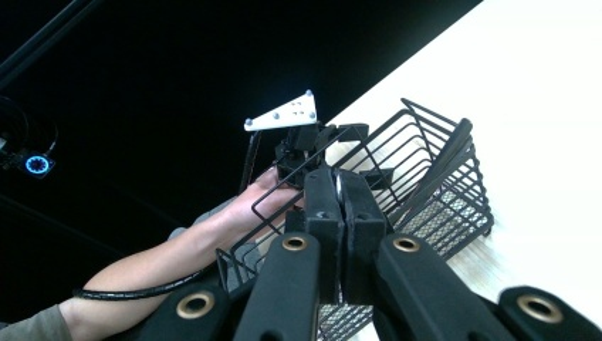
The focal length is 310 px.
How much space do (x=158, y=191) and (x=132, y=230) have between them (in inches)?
7.32

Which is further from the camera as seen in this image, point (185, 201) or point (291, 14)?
point (185, 201)

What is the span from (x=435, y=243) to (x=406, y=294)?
28.0 centimetres

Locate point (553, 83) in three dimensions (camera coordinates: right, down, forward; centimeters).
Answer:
(29.3, -10.1, 35.6)

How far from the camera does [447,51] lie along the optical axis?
1.602 feet

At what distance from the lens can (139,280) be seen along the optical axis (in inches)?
15.08

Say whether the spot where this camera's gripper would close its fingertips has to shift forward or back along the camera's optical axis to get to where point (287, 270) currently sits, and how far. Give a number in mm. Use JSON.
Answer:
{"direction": "back", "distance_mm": 50}

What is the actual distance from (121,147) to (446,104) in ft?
3.401

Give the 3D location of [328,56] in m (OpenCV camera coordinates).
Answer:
(0.097, -0.396, 1.068)

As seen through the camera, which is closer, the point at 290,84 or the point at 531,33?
the point at 531,33

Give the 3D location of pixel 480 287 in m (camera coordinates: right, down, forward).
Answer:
(0.158, 0.103, 0.270)

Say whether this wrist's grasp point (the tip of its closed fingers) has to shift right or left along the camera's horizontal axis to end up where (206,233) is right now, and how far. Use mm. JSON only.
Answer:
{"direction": "left", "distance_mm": 122}

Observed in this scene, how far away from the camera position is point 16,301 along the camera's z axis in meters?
1.003

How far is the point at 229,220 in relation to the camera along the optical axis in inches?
14.25

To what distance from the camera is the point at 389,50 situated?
111.1 centimetres

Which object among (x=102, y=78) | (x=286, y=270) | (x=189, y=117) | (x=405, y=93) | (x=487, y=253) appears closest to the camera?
(x=286, y=270)

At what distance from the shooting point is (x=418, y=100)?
0.458 meters

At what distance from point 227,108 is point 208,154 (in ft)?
0.661

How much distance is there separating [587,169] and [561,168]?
18 millimetres

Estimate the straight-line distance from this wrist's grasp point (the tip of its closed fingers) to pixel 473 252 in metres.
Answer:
0.247

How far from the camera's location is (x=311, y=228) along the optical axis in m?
0.079

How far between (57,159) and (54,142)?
6.9 cm

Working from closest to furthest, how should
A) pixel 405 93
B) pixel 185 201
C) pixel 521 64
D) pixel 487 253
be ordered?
1. pixel 487 253
2. pixel 521 64
3. pixel 405 93
4. pixel 185 201

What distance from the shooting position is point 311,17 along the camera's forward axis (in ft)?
3.215

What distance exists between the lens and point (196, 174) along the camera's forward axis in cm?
120.5

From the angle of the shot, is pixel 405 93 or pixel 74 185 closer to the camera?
pixel 405 93

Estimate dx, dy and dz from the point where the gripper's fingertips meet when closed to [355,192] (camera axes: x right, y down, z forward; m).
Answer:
(0.008, 0.000, -0.020)
